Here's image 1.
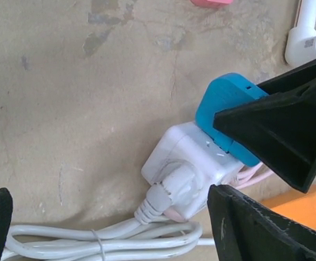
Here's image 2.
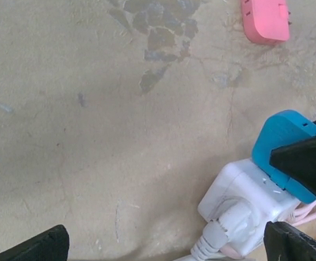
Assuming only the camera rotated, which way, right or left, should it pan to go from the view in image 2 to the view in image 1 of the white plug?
right
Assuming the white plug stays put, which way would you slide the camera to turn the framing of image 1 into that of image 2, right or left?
left
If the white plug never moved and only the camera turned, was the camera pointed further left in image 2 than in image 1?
yes
